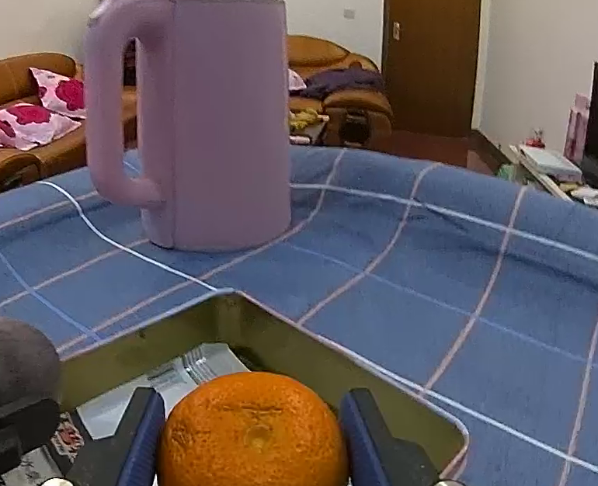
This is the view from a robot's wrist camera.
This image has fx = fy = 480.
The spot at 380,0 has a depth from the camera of 149.0 in.
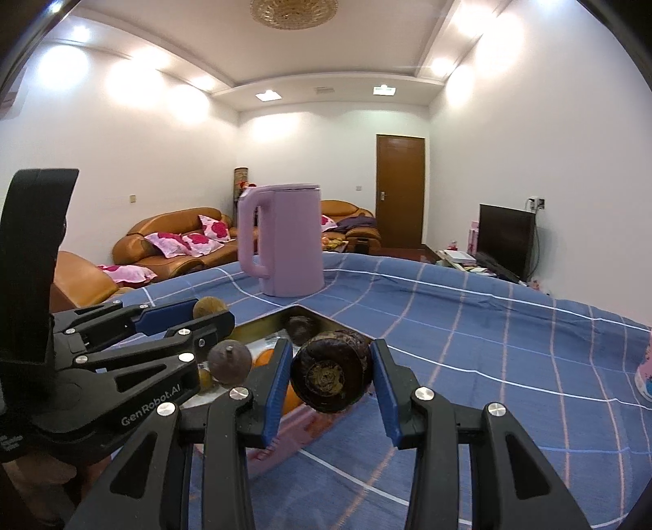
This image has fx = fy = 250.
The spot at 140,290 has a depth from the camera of 15.7 in.
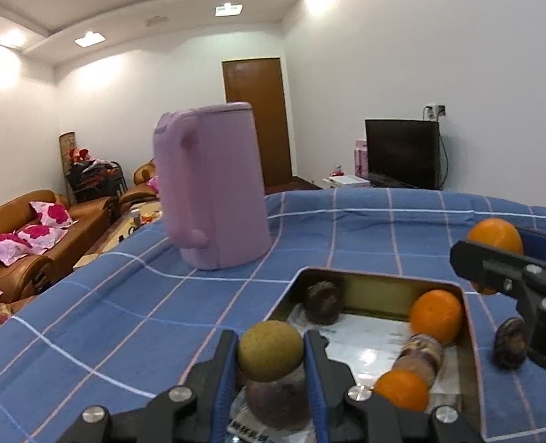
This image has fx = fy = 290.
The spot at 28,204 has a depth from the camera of 86.4 in.
